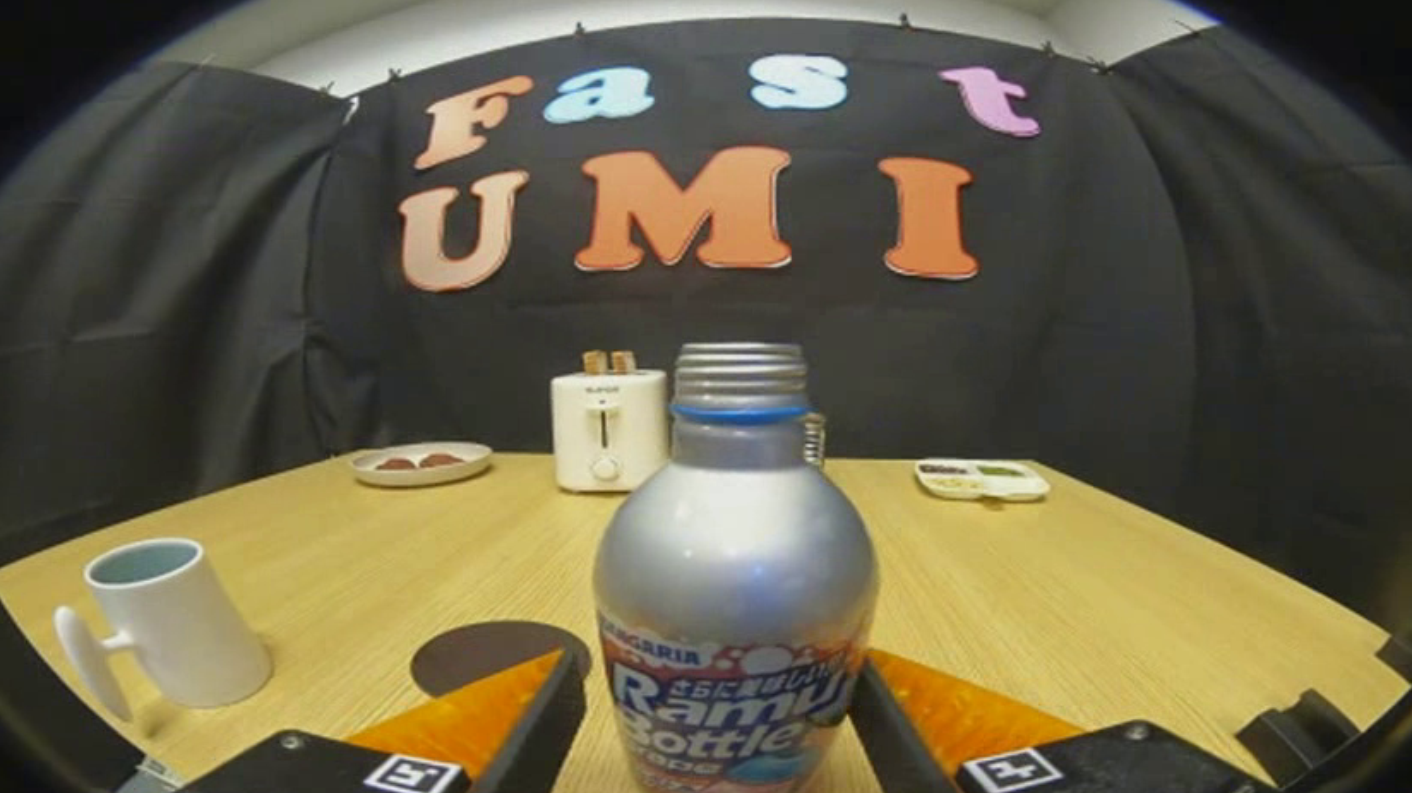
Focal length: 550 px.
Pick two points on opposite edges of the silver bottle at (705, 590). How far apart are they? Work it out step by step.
Physical span ≈ 6.1 cm
Opposite edges: (593, 590), (876, 590)
Apparent span = 876 - 593 = 283 px
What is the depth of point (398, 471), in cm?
65.3
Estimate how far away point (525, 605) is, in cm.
34.5
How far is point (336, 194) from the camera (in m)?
0.873
